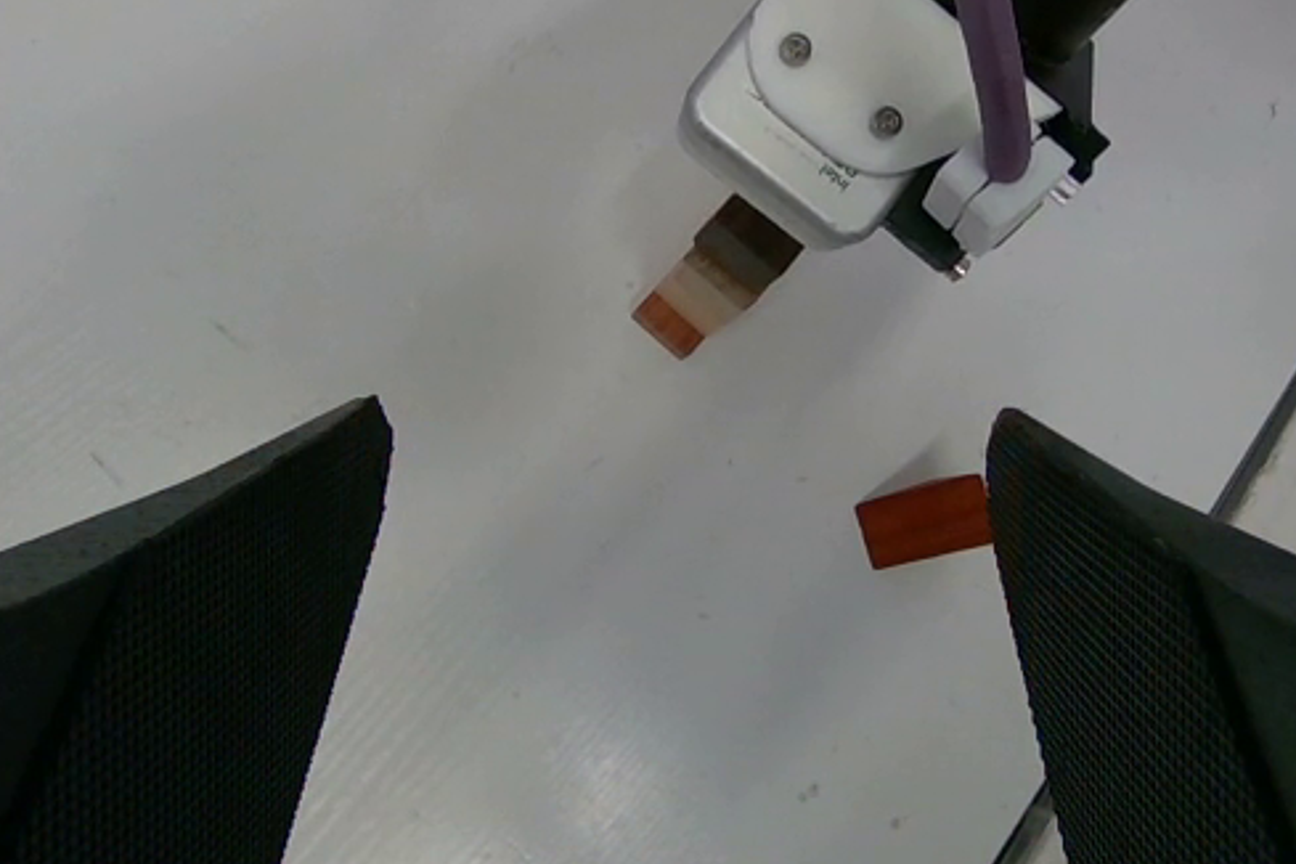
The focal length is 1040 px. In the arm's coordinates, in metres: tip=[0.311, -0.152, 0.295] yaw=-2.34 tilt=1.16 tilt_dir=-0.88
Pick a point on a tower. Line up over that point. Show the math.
Tower: at (722, 276)
Going straight down, the gripper lands at: (535, 524)
Error right in the picture ≈ 0.055 m
Error up in the picture ≈ 0.084 m
Picture right, in the arm's axes = (cos(yaw), sin(yaw)) = (cos(-2.34), sin(-2.34)) = (-0.696, -0.718)
Picture up, in the arm's axes = (-sin(yaw), cos(yaw)) = (0.718, -0.696)
Move = error right × picture right + error up × picture up = 0.055 × (-0.696, -0.718) + 0.084 × (0.718, -0.696) = (0.022, -0.098) m
Goal = tip + move = (0.311, -0.152) + (0.022, -0.098) = (0.333, -0.250) m
Length of the move = √(0.022² + (-0.098)²) = 0.100 m
Lined up to begin with (within 0.02 m)? 0.100 ≥ 0.02, so no
